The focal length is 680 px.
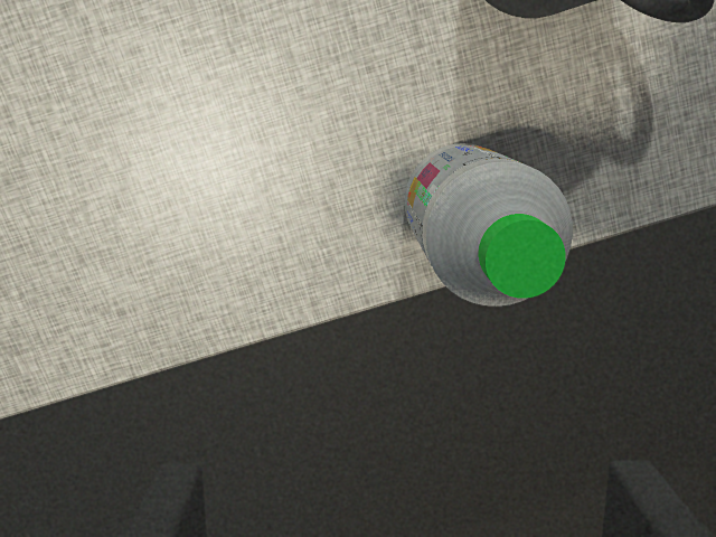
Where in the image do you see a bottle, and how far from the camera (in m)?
[488, 224], 0.266 m

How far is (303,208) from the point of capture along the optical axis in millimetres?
382

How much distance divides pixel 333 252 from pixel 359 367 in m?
0.702

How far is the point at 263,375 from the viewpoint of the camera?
1069 millimetres

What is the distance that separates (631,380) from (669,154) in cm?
79.8

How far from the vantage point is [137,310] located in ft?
1.293

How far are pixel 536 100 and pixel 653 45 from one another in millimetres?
68

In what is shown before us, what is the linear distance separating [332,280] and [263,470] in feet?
2.629

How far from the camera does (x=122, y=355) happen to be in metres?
0.401

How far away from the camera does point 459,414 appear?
1098mm

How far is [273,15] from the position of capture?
0.355 metres

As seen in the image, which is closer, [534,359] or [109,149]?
[109,149]

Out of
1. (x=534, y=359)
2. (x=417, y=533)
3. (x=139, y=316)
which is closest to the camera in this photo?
(x=139, y=316)

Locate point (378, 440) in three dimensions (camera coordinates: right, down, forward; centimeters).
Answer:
(3.4, 27.9, 110.5)

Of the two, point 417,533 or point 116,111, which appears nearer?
point 116,111

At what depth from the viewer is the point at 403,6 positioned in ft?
1.167

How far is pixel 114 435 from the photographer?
108.8 centimetres

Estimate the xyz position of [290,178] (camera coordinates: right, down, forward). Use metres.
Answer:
(-0.038, -0.050, 0.377)
